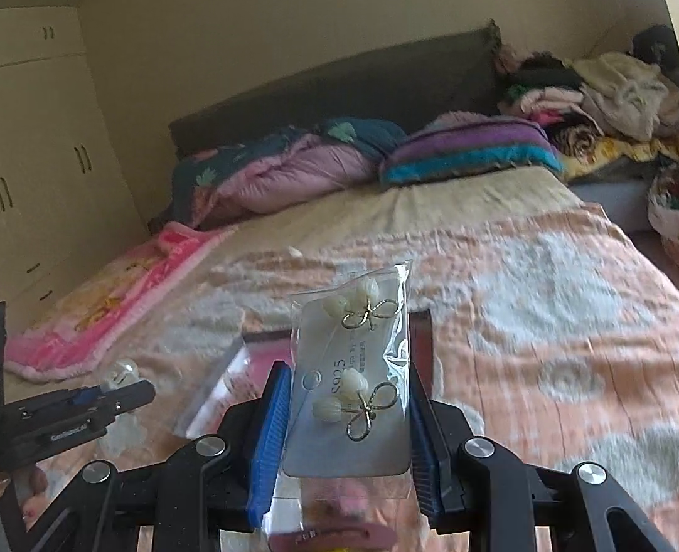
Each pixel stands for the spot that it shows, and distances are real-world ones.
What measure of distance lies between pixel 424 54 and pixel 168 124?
185.1 centimetres

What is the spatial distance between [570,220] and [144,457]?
849 millimetres

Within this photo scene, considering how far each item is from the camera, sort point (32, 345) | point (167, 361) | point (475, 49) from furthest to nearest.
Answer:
1. point (475, 49)
2. point (32, 345)
3. point (167, 361)

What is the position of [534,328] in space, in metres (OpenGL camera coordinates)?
(0.255, -0.068, -0.455)

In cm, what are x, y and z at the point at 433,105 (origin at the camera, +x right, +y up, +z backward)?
(51.3, 93.4, -191.3)

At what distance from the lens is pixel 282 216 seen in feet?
4.754

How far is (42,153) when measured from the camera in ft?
6.566

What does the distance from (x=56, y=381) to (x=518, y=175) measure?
139.1 centimetres

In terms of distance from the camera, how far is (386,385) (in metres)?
0.110

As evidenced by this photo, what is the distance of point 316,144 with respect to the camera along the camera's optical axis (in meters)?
1.507

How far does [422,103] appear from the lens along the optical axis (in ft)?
6.327

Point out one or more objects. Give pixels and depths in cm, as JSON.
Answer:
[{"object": "dark red hair clip", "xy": [335, 542], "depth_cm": 26.3}]

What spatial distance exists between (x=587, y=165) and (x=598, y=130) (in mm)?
181

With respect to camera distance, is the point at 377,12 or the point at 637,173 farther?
the point at 377,12

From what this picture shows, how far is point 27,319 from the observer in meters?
1.832

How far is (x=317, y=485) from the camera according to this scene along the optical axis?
342mm

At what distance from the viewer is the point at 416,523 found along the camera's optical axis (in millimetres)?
275

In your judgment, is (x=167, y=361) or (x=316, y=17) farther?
(x=316, y=17)
